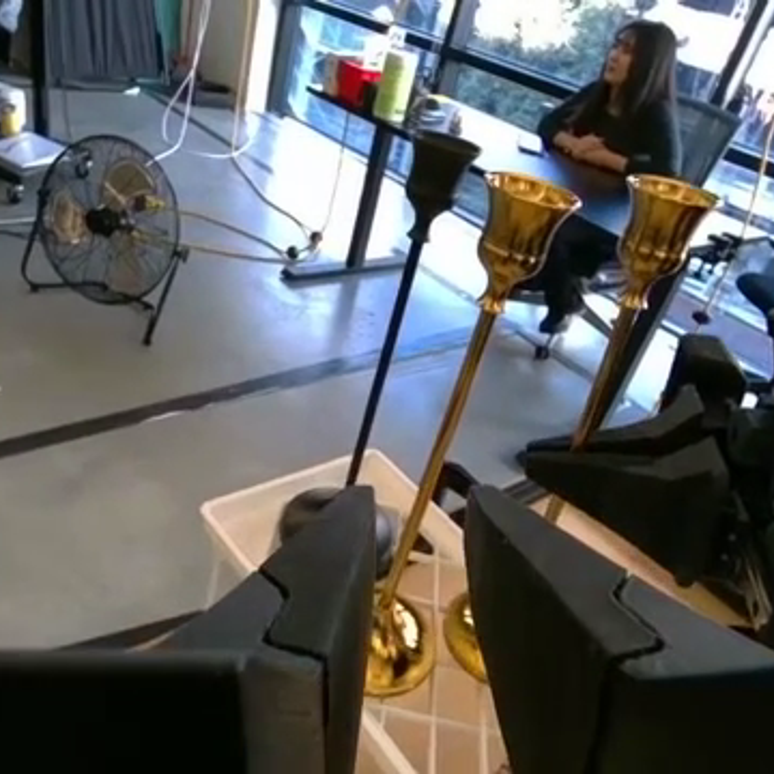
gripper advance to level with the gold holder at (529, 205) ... 14.2 centimeters
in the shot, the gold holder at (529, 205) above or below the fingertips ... above
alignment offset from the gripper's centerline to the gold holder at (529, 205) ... right 4.8 centimeters, up 3.5 centimeters
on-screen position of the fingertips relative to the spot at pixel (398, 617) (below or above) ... above
